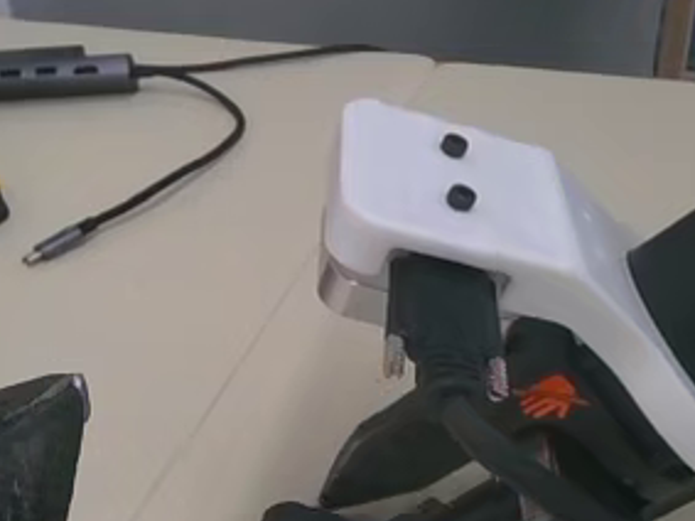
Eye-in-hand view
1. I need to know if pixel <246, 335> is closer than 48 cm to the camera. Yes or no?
yes
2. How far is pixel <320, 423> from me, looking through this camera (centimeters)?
32.1 cm
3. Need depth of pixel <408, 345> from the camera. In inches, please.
6.3 in
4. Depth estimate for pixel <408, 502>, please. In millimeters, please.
273 mm
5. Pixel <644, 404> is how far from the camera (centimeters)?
18.8 cm
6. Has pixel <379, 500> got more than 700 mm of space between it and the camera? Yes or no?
no
